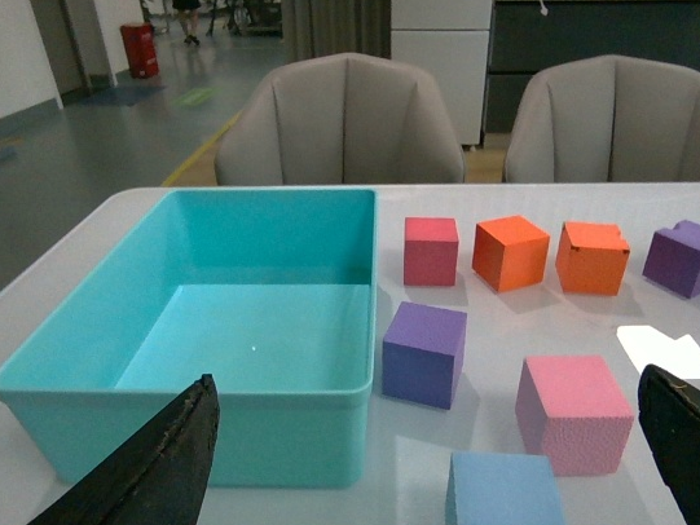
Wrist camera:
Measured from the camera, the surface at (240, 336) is 52 centimeters away.
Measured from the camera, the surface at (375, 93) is 102 centimeters away.
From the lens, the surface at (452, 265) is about 57 centimeters away.
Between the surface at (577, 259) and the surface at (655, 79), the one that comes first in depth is the surface at (577, 259).
